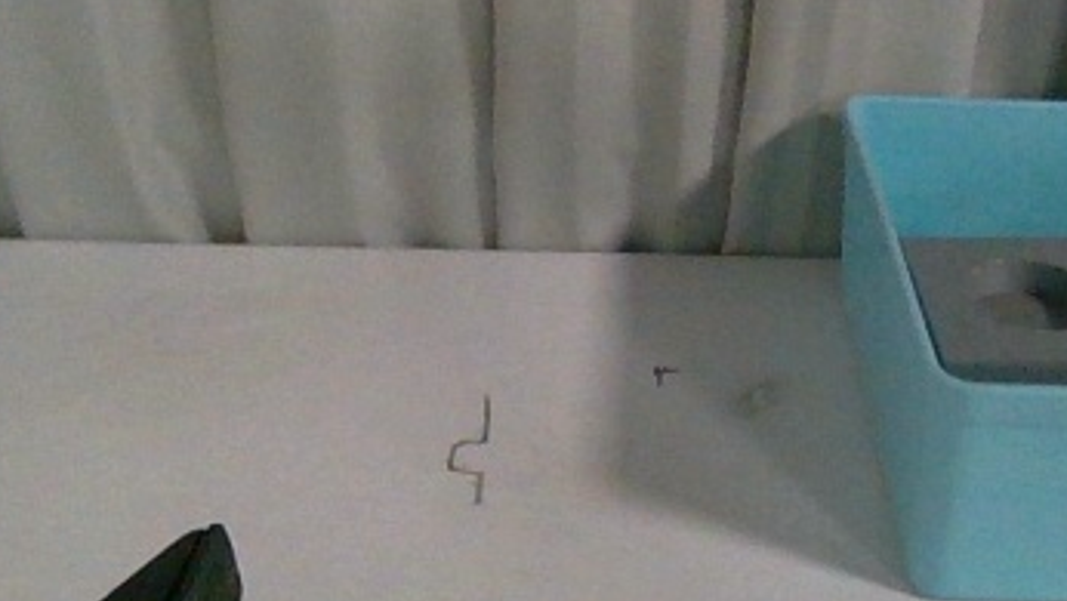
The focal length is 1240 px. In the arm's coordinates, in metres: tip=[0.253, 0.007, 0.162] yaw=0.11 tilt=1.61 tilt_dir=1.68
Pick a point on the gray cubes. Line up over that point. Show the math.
Gray cubes: pixel (1037, 309)
Where the gripper would land: below the image
Offset right in the image ≈ 0.173 m
Offset up in the image ≈ 0.347 m
Image right, in the arm's axes = (cos(yaw), sin(yaw)) = (cos(0.11), sin(0.11)) = (0.994, 0.110)
Image up, in the arm's axes = (-sin(yaw), cos(yaw)) = (-0.110, 0.994)
Move = offset right × image right + offset up × image up = 0.173 × (0.994, 0.110) + 0.347 × (-0.110, 0.994) = (0.134, 0.364) m
Target = tip + move = (0.253, 0.007) + (0.134, 0.364) = (0.387, 0.371) m
Length of the move = √(0.134² + 0.364²) = 0.388 m
Lined up before the move (within 0.02 m)? 0.388 ≥ 0.02, so no
